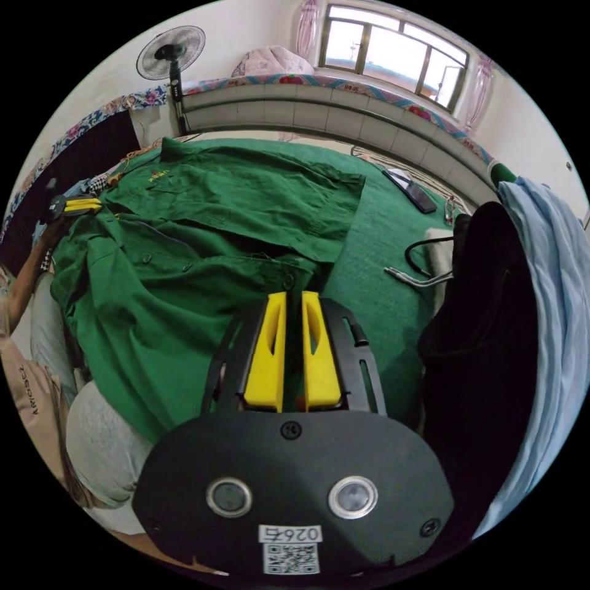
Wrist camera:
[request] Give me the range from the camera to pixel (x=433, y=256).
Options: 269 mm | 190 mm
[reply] 269 mm
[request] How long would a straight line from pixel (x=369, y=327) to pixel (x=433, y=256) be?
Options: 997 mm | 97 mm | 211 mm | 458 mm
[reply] 211 mm
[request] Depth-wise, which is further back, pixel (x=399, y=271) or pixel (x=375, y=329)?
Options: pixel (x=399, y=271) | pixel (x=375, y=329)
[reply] pixel (x=399, y=271)
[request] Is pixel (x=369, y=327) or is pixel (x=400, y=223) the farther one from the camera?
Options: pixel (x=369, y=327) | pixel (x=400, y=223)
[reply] pixel (x=400, y=223)
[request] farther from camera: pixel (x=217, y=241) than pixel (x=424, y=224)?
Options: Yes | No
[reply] No
